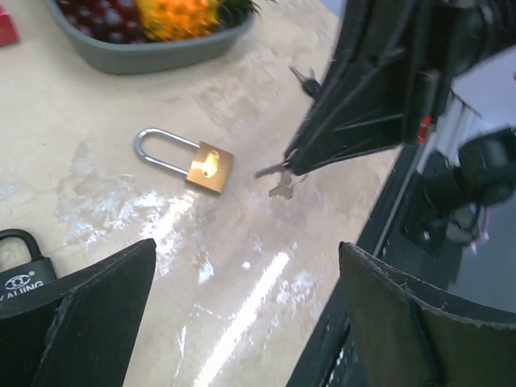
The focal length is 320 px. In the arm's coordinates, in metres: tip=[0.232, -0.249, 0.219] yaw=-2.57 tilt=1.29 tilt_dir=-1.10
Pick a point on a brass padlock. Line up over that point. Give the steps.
Brass padlock: pixel (210, 168)
Where the gripper would land: (190, 298)
Gap right in the image: about 0.009 m
Gap up in the image: about 0.147 m
Image right, in the arm's axes = (cos(yaw), sin(yaw)) = (cos(-2.57), sin(-2.57)) = (-0.841, -0.541)
Image up, in the arm's axes = (-sin(yaw), cos(yaw)) = (0.541, -0.841)
Move = gap right * image right + gap up * image up = 0.009 * (-0.841, -0.541) + 0.147 * (0.541, -0.841) = (0.072, -0.128) m
New position = tip + move = (0.232, -0.249) + (0.072, -0.128) = (0.304, -0.377) m
Length of the move = sqrt(0.072^2 + (-0.128)^2) = 0.147 m
Lined up already (within 0.02 m)? 0.147 >= 0.02, so no
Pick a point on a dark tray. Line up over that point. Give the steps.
Dark tray: pixel (110, 58)
Where the gripper would land: (190, 298)
Gap right in the image: about -0.119 m
Gap up in the image: about 0.248 m
Image right, in the arm's axes = (cos(yaw), sin(yaw)) = (cos(-2.57), sin(-2.57)) = (-0.841, -0.541)
Image up, in the arm's axes = (-sin(yaw), cos(yaw)) = (0.541, -0.841)
Move = gap right * image right + gap up * image up = -0.119 * (-0.841, -0.541) + 0.248 * (0.541, -0.841) = (0.234, -0.144) m
New position = tip + move = (0.232, -0.249) + (0.234, -0.144) = (0.466, -0.393) m
Length of the move = sqrt(0.234^2 + (-0.144)^2) = 0.275 m
Lined up already (within 0.02 m)? 0.275 >= 0.02, so no
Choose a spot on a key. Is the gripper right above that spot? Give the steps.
Key: pixel (310, 85)
Where the gripper would land: (190, 298)
Gap right in the image: about 0.161 m
Gap up in the image: about 0.335 m
Image right, in the arm's axes = (cos(yaw), sin(yaw)) = (cos(-2.57), sin(-2.57)) = (-0.841, -0.541)
Image up, in the arm's axes = (-sin(yaw), cos(yaw)) = (0.541, -0.841)
Move = gap right * image right + gap up * image up = 0.161 * (-0.841, -0.541) + 0.335 * (0.541, -0.841) = (0.046, -0.369) m
New position = tip + move = (0.232, -0.249) + (0.046, -0.369) = (0.278, -0.618) m
Length of the move = sqrt(0.046^2 + (-0.369)^2) = 0.372 m
Lined up (within 0.02 m)? 0.372 >= 0.02, so no
